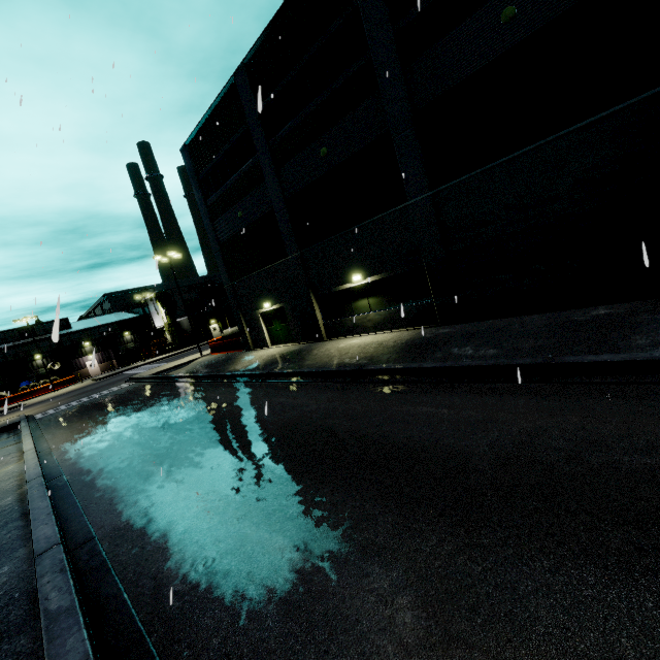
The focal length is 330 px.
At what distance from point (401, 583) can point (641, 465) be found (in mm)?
2977

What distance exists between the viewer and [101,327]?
180 ft

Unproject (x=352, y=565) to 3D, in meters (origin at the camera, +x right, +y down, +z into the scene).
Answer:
(0.23, 2.48, 3.47)

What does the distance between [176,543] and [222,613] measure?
1.71 metres

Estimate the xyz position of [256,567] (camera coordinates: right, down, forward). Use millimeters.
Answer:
(-854, 2753, 3822)

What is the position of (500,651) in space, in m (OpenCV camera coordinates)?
(1.23, 2.32, 2.38)

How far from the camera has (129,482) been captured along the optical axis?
734 centimetres

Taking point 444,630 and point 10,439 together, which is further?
point 10,439

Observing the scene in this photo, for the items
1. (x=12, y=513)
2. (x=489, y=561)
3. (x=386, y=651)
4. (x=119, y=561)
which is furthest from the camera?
(x=12, y=513)

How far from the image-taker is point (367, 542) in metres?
3.71

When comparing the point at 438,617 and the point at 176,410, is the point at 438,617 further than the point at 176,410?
No

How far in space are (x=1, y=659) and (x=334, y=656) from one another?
4.16 m

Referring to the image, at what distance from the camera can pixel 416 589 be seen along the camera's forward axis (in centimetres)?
302

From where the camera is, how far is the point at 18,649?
3891 mm

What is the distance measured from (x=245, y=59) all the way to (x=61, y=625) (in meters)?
21.5

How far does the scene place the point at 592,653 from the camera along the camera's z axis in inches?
87.6

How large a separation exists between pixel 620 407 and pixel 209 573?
6013 millimetres

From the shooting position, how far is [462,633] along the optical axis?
256cm

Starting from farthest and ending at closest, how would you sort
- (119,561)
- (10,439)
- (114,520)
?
1. (10,439)
2. (114,520)
3. (119,561)

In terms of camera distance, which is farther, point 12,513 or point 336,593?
point 12,513

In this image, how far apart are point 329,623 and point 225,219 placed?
23002mm

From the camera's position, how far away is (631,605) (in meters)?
2.42

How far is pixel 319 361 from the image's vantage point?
49.5 ft
